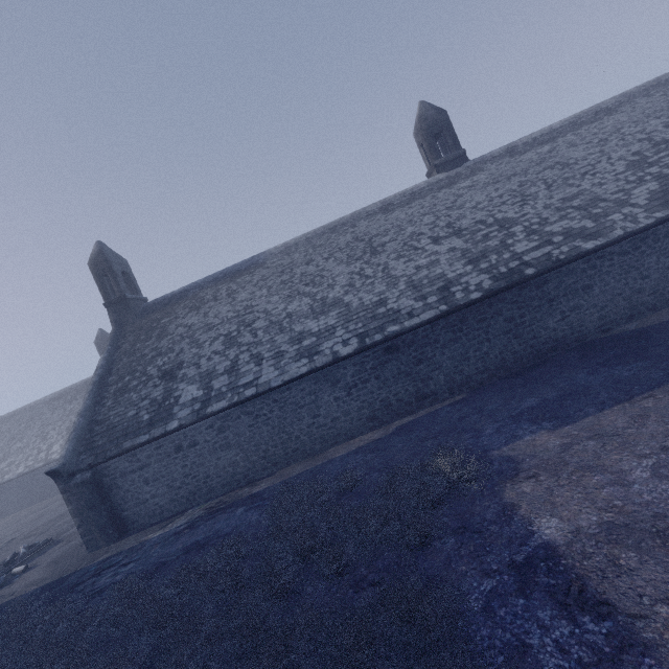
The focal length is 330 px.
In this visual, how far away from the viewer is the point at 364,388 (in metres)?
11.8

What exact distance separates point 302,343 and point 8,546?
20.5 m

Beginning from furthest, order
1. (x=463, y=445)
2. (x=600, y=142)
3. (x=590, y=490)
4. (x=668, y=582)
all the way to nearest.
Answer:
(x=600, y=142), (x=463, y=445), (x=590, y=490), (x=668, y=582)

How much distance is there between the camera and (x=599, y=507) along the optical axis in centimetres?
488

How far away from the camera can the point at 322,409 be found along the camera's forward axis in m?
11.8

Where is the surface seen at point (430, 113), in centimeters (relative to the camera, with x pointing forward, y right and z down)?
(1780, 509, -1176)

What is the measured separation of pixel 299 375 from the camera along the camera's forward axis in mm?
11617

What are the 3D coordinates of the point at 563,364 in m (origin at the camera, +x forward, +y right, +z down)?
(10.47, 7.18, 0.93)

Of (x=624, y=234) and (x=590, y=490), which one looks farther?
(x=624, y=234)

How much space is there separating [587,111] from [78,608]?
91.7 feet

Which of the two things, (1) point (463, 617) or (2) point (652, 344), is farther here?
(2) point (652, 344)

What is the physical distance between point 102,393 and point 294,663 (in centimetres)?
1379

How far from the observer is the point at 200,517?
35.3 feet

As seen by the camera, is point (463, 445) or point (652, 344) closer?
point (463, 445)

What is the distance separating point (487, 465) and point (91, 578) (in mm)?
11525

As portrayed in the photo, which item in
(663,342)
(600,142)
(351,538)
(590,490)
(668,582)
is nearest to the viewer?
(668,582)

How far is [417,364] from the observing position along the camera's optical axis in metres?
11.7

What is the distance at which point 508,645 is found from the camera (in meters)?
3.66

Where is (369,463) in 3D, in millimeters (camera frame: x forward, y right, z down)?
(9430, 987, 3639)

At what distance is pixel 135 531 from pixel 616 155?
24376mm

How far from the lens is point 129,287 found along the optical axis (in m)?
18.7

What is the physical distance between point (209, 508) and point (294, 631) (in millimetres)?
7542

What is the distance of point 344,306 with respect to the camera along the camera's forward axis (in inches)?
519
